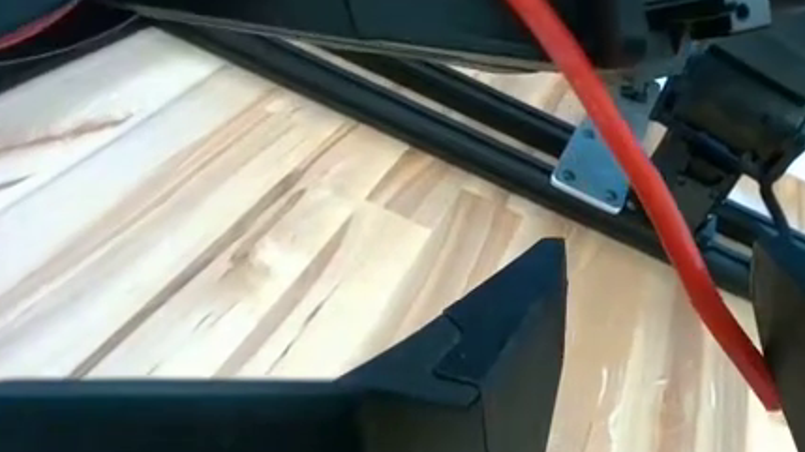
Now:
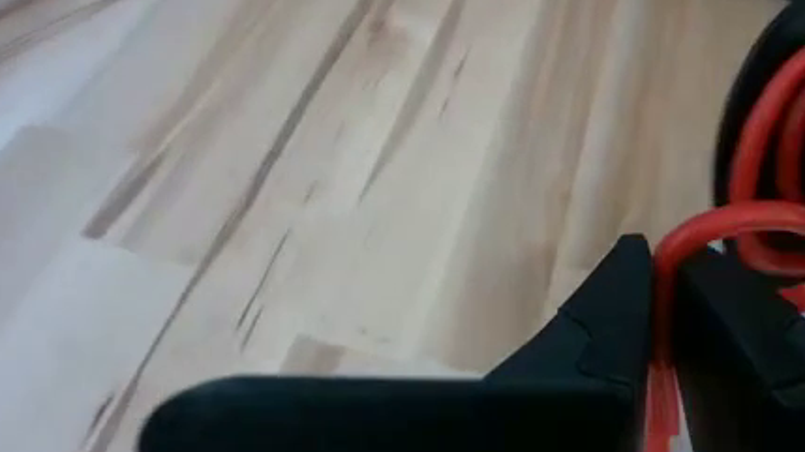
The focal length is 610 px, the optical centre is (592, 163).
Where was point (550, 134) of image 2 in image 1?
hidden
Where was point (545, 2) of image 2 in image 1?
[427, 249]
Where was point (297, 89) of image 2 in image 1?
[124, 316]
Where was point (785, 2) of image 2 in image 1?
[673, 271]
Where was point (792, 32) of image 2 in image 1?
moved
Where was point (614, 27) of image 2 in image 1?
hidden
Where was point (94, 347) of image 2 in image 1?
out of view
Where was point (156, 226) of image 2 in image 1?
out of view
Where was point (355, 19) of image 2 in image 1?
[220, 246]
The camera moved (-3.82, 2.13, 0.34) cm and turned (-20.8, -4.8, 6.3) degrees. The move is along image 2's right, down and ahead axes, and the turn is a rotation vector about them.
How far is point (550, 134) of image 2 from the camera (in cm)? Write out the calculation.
In image 1: hidden, so can't triangulate
Depth ≈ 29.7 cm
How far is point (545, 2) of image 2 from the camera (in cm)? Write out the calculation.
In image 1: (427, 249)
Lens distortion: small
Without the rotation = (427, 249) rotated by (20.8, 4.8, -6.3) degrees = (478, 40)
Shift in x = 478 − 545 = -67 px
Pixels from centre = 478 − 592 = -114 px
Depth = (focal length × move right − pixels from centre × move ahead) / shift = (610 × (-3.82) − (-114) × 0.34) / (-67) = (-2330.2 − (-38.76)) / (-67) = -2291.44 / (-67) = 34.2 cm
